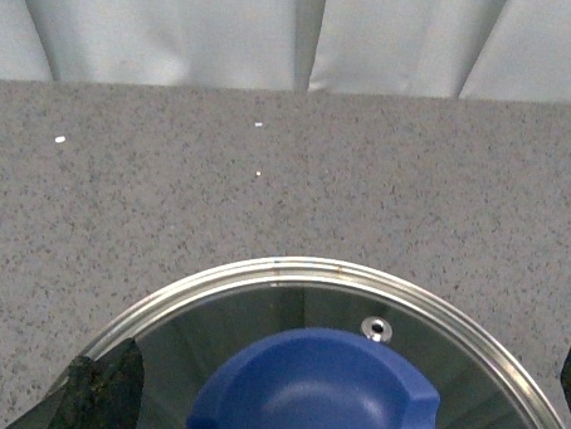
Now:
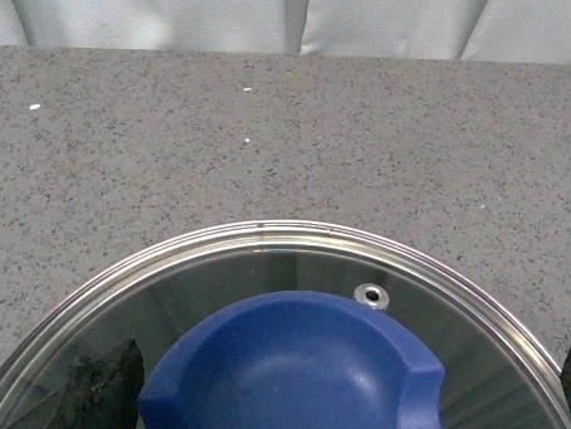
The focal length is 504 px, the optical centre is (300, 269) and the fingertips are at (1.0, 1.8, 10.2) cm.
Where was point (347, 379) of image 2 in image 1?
[357, 404]
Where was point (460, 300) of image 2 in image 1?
[456, 331]
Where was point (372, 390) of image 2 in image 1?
[379, 414]
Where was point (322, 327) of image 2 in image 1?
[336, 360]
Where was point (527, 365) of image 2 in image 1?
[516, 392]
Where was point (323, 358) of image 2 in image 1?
[337, 387]
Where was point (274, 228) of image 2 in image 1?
[289, 264]
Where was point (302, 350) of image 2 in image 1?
[319, 379]
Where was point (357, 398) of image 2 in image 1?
[366, 421]
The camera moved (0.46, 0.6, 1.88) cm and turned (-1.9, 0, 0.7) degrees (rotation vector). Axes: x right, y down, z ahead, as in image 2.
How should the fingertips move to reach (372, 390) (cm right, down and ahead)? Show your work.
Same point in image 1: (379, 414)
Lens distortion: small
Corrected for the turn = (379, 414) rotated by (1.9, 0, -0.7) degrees = (380, 395)
Disparity in x = 380 - 372 = 8 px, too small to triangulate
Depth ~ 8.8 cm
Right of the camera = (x - centre x) * depth / focal length = (372 - 300) * 8.8 / 504 = 1.3 cm
Down from the camera = (y - centre y) * depth / focal length = (390 - 269) * 8.8 / 504 = 2.1 cm
Offset = (right, down, depth) - fingertips = (1.3, 2.1, 8.8) - (1.0, 1.8, 10.2) = (0.3, 0.3, -1.4) cm
Between the fingers? yes
